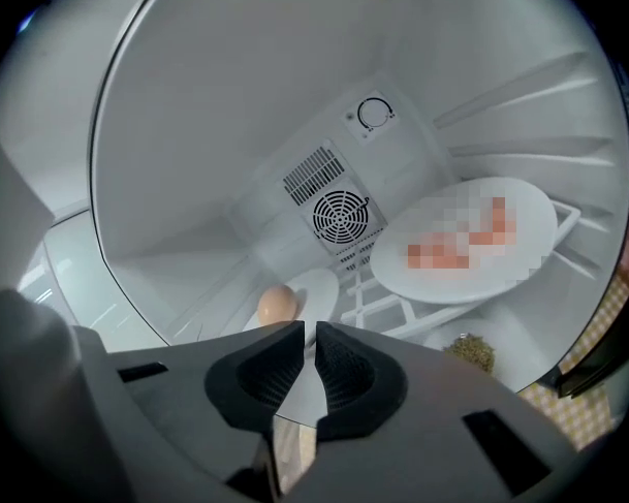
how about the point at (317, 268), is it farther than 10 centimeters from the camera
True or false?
true
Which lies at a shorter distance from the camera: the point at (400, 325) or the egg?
point at (400, 325)
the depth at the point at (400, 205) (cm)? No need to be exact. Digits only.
20
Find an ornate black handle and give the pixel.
ornate black handle not found
